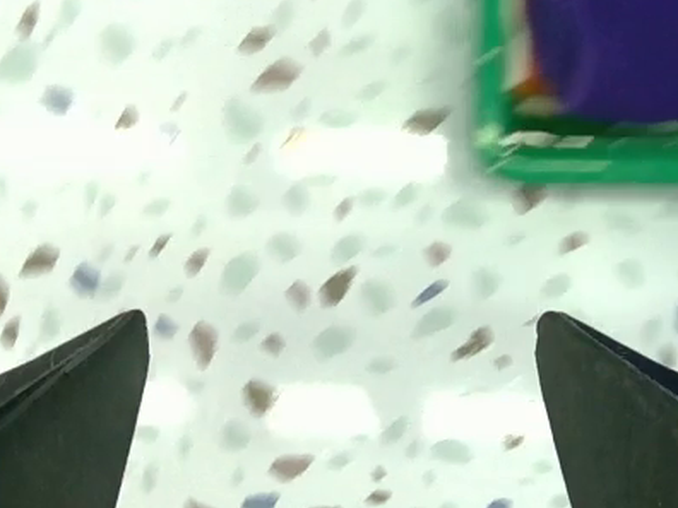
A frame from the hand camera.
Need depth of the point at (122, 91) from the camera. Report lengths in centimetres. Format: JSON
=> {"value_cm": 33.6}
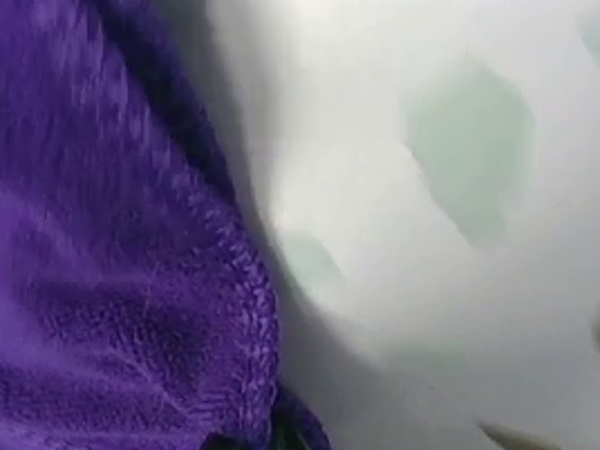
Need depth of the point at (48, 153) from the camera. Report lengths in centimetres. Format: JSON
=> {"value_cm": 11.4}
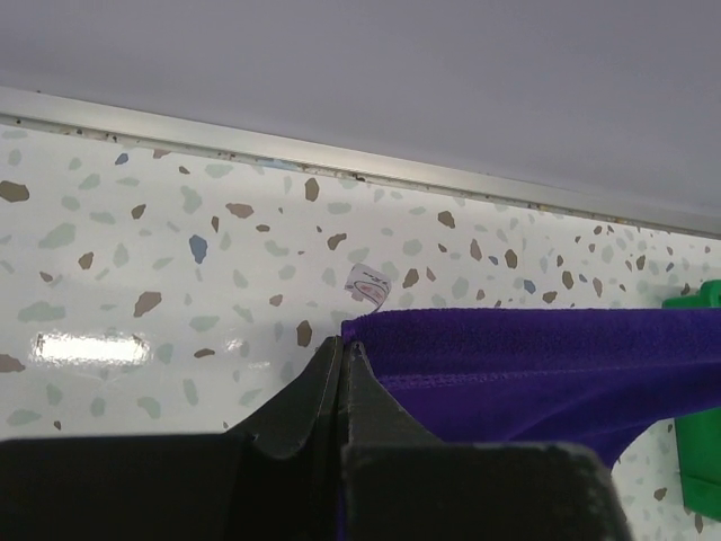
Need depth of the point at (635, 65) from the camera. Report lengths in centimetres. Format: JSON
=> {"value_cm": 27.9}
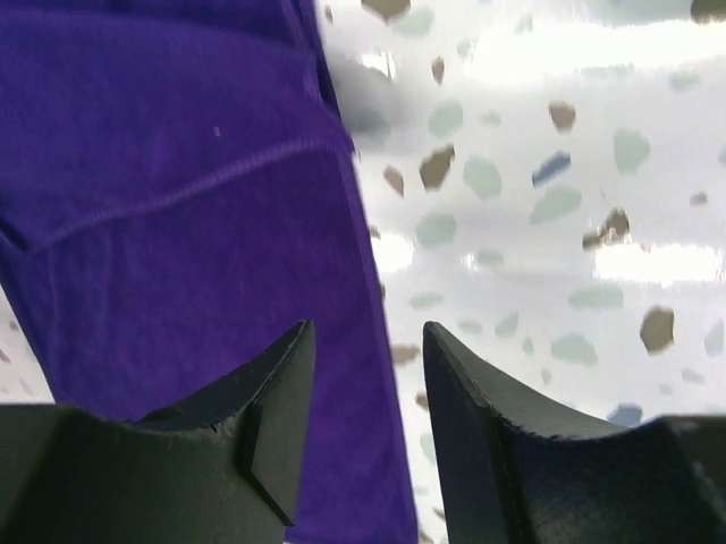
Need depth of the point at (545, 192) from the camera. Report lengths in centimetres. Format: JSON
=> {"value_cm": 18.0}
